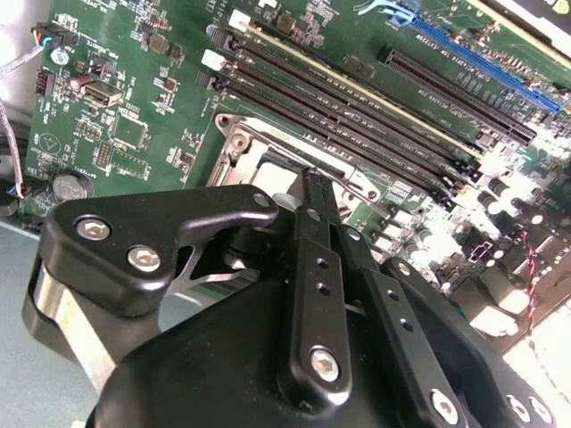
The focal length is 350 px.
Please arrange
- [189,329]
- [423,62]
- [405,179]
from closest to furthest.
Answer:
[189,329] < [423,62] < [405,179]

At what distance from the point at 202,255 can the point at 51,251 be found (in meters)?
0.045

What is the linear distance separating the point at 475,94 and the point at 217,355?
18.2 cm

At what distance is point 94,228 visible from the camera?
0.073 metres

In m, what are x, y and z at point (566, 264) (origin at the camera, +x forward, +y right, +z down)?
(0.201, 0.163, 0.031)

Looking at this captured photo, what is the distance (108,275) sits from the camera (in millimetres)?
67

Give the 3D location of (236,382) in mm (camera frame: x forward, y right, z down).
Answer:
(62, -8, 30)

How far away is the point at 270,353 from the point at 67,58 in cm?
18.6

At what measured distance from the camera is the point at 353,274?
4.17 inches

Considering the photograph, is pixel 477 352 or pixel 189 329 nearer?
pixel 189 329

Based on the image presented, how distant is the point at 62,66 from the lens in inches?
7.11

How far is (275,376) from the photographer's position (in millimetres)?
66

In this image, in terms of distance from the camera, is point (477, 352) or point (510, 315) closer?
point (477, 352)

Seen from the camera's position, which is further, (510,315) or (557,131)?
(510,315)

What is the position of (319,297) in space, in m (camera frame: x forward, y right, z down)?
(0.082, 0.008, 0.020)

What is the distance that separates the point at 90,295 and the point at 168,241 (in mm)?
19

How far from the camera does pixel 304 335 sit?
69mm

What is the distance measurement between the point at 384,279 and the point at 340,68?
0.117 metres

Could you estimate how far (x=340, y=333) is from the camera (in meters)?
0.074

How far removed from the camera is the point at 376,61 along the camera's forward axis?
17.4cm

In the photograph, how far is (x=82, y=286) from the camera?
0.230ft

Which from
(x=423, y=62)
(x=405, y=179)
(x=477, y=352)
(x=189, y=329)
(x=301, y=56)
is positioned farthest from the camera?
(x=405, y=179)

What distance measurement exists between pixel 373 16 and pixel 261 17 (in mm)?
53
